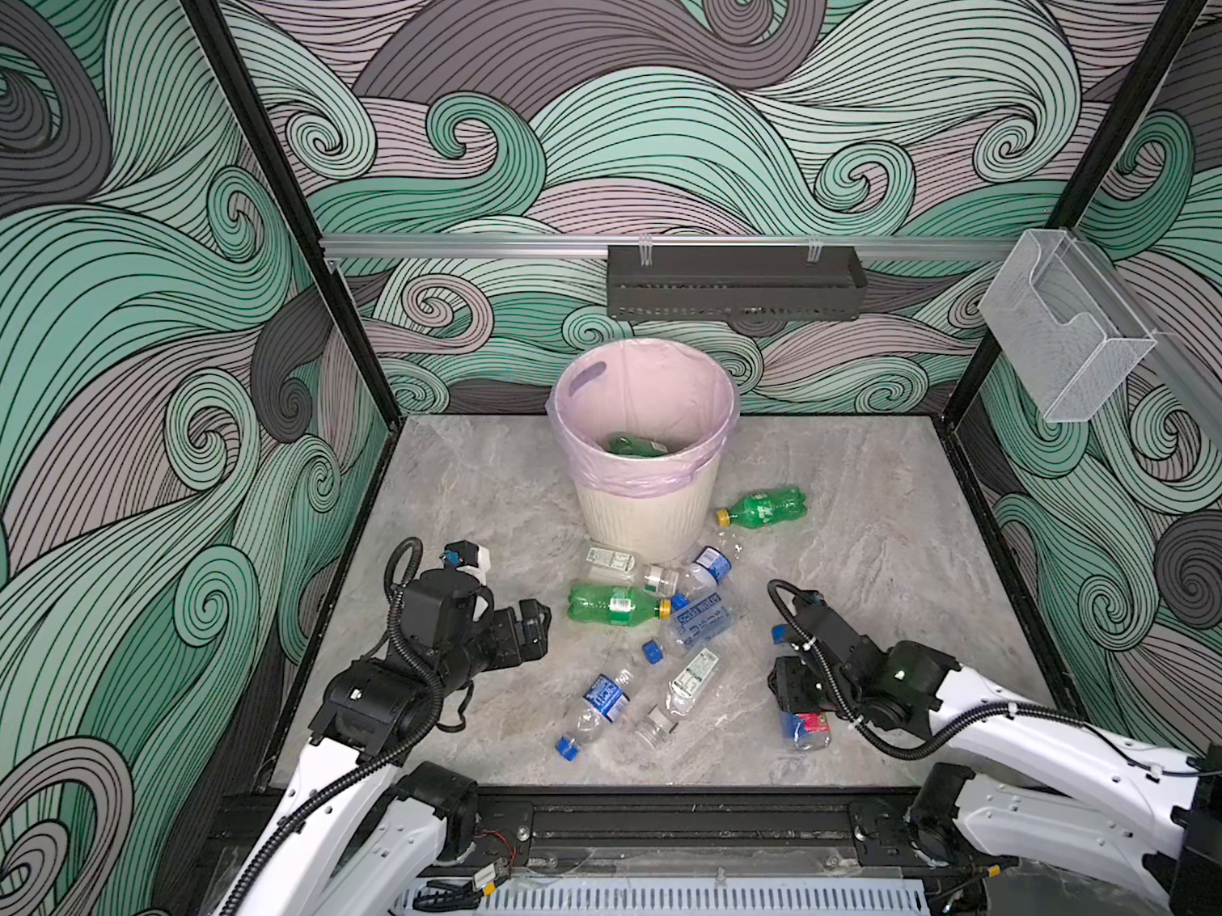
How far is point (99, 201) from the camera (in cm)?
60.8
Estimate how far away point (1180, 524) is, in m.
0.753
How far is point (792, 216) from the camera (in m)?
0.949
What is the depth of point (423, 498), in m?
1.094
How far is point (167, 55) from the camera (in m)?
0.694
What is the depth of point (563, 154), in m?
0.874
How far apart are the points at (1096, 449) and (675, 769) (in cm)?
77.7
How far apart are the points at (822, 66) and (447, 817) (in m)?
1.036
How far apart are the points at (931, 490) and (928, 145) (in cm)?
59.4
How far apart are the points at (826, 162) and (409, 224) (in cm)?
66.6
